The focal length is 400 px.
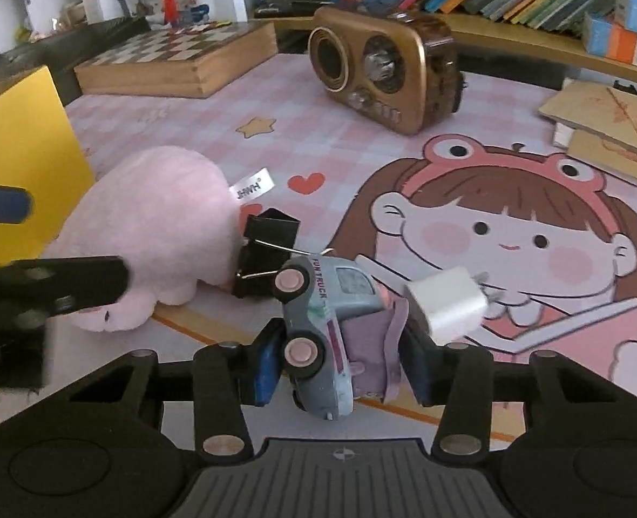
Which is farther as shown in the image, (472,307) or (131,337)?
(131,337)

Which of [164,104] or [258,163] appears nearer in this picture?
[258,163]

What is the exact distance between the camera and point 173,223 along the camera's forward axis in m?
0.169

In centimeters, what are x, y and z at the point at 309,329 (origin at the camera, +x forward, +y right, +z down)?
(11.6, -0.3, 2.0)

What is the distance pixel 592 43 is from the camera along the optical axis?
0.310 m

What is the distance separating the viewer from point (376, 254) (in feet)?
0.716

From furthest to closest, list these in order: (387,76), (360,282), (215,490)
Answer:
(387,76) → (360,282) → (215,490)

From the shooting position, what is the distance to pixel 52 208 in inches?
10.13

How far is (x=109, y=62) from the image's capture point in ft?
1.432

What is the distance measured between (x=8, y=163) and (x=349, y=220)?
0.780ft

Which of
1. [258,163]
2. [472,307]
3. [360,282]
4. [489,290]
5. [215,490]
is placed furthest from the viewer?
[258,163]

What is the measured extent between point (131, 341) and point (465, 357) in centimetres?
17.4

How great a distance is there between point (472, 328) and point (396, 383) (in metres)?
0.068

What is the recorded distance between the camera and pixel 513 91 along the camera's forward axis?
1.108 feet

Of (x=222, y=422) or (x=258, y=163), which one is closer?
(x=222, y=422)

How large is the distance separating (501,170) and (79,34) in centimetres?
80.6

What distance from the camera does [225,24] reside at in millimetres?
455

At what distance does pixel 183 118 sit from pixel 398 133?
0.214 m

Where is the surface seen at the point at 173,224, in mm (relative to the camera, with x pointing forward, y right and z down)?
(169, -64, -14)

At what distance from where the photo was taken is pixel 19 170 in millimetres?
221

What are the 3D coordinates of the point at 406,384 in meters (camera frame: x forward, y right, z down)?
(0.164, 0.037, 0.054)

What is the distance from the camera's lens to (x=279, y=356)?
11.5 cm

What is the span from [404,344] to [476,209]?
0.489 ft
